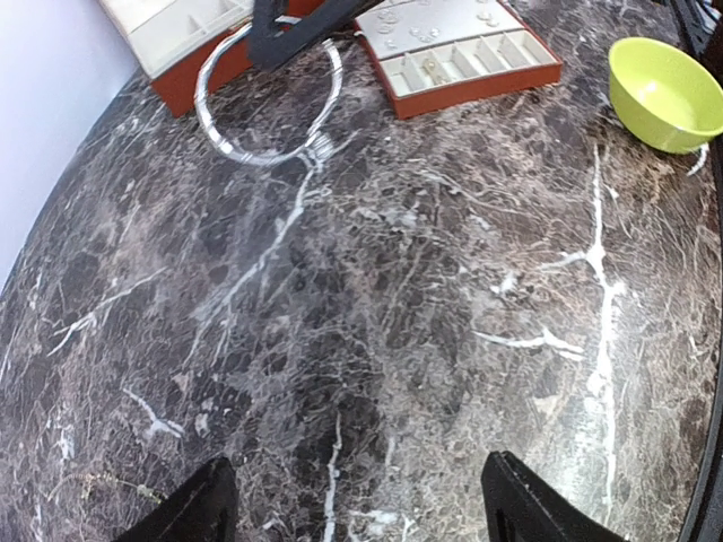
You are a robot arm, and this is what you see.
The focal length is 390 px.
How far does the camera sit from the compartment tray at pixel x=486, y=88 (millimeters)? 285 mm
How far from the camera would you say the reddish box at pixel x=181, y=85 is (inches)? 13.7 in
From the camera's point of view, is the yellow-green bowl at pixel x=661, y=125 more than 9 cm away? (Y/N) Y
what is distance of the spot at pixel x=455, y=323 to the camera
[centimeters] 23.1 cm
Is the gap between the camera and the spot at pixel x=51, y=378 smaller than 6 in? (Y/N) N
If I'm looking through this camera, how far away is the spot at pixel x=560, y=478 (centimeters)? 18.1 cm
